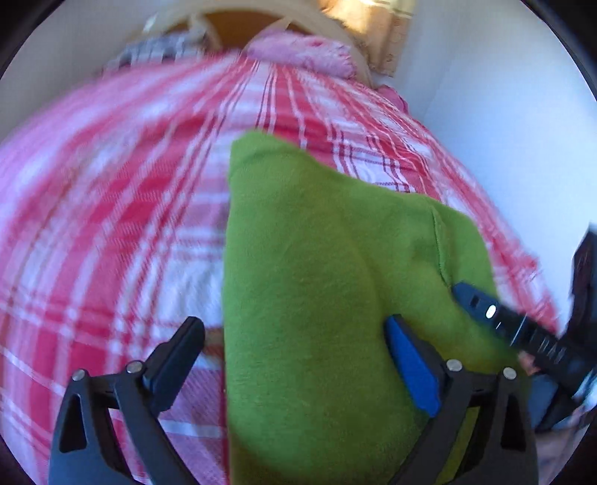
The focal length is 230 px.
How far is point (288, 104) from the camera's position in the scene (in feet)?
1.210

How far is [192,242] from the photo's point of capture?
14.2 centimetres

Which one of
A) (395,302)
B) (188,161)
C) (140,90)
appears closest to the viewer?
(395,302)

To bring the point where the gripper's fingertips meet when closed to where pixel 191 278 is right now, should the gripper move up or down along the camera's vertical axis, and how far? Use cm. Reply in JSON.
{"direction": "up", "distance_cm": 2.1}

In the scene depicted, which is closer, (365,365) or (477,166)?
(365,365)

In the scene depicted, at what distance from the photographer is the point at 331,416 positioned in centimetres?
6.9

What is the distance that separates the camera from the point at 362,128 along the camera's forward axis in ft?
1.159

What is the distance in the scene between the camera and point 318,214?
4.89 inches

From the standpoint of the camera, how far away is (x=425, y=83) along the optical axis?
1.201 m

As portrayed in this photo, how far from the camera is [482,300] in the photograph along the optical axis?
0.108 meters

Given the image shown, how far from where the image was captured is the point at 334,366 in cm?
8.1

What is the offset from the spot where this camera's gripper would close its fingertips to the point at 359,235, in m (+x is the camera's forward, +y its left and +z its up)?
(0.006, -0.042, 0.047)

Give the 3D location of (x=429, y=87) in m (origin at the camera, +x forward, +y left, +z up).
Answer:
(1.222, -1.124, 1.368)

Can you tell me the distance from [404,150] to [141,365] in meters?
0.441

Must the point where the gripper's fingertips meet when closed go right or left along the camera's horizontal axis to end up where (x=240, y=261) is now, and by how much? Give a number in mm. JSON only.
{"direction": "left", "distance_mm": 24}

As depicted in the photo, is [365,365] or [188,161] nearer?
[365,365]

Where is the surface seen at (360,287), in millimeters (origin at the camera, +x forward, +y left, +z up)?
(107, -33, -16)

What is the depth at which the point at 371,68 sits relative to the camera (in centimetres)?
114.0

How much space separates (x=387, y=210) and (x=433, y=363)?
0.378 ft

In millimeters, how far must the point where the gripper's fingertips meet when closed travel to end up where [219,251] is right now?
61

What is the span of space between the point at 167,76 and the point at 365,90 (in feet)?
2.641

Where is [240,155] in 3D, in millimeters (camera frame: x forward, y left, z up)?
(156, 38, 74)

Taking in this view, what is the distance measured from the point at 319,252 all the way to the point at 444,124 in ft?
6.541

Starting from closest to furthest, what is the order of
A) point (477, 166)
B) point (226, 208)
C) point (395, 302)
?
point (395, 302), point (226, 208), point (477, 166)

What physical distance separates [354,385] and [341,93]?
745 millimetres

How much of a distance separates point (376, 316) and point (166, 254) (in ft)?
0.428

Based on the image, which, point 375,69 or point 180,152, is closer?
point 180,152
